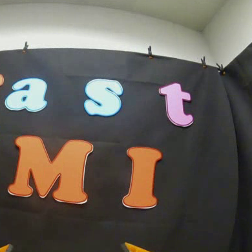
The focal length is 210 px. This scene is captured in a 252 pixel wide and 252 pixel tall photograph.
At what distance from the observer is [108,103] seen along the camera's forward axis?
104.3 centimetres

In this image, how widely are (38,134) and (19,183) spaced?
0.938 ft

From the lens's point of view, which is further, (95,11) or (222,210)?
(95,11)

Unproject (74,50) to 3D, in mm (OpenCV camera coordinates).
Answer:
(-284, -539, 1203)

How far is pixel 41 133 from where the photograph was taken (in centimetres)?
93.9

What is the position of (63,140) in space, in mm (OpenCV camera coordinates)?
(-285, 73, 934)

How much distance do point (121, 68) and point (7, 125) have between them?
710mm

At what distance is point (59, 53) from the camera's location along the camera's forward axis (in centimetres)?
118.9

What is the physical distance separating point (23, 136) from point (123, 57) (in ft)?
2.523

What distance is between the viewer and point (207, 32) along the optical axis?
2.190 meters

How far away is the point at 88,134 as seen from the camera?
0.959 m

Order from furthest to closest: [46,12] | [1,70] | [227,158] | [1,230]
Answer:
[46,12]
[1,70]
[227,158]
[1,230]

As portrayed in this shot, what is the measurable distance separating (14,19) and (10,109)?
1.423 metres

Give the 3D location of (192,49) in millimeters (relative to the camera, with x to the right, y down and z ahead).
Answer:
(721, -900, 1966)

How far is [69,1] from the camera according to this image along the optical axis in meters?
1.985

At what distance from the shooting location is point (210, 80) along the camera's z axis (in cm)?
120.4

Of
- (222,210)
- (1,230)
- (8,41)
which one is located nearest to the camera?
(1,230)

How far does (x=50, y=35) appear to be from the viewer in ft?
5.350

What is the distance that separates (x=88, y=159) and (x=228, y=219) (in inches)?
29.77

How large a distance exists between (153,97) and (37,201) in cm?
80.6

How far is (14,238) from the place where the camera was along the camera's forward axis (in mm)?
720

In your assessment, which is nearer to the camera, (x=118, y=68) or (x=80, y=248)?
(x=80, y=248)

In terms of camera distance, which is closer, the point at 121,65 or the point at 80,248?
the point at 80,248
